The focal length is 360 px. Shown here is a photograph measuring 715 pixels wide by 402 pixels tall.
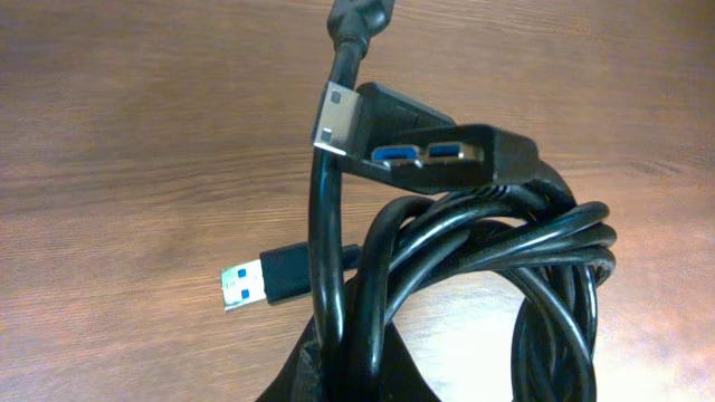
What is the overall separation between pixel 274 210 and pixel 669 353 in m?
0.48

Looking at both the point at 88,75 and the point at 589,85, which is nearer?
the point at 88,75

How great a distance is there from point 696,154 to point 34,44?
0.73 metres

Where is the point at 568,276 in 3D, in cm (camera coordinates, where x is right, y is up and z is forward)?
(7.0, -2.5, 12.1)

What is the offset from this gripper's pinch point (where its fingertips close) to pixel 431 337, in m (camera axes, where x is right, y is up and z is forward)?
(0.067, -0.088, 0.229)

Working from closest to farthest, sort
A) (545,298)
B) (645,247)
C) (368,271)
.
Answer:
(368,271) < (545,298) < (645,247)

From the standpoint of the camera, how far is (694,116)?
50.2 cm

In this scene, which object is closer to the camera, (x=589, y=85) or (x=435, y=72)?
(x=435, y=72)

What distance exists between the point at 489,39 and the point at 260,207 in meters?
0.31

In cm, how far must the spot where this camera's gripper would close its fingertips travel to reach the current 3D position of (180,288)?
21.4

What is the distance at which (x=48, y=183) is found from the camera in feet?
0.81

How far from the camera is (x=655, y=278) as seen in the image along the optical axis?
1.413 ft

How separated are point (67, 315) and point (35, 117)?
137 mm

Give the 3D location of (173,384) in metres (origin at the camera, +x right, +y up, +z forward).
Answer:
(-0.130, -0.129, 0.254)

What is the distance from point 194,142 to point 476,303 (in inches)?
11.25

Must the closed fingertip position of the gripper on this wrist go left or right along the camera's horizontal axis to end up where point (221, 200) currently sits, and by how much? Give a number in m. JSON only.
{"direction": "left", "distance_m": 0.105}

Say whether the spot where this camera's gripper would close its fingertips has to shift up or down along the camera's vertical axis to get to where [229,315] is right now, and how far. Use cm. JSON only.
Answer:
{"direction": "down", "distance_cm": 5.2}

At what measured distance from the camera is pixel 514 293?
36.1 centimetres

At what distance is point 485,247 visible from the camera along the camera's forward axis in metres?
0.10

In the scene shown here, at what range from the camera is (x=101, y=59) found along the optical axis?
26.6cm

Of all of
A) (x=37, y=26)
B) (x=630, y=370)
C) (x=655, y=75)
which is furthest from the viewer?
(x=655, y=75)

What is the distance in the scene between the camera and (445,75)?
368 mm

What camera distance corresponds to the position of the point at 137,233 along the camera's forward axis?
259 millimetres

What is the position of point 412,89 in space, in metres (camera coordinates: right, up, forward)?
(0.053, 0.109, 0.353)

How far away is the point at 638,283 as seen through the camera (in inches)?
16.55

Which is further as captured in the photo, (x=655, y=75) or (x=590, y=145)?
(x=655, y=75)

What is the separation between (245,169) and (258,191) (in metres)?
0.02
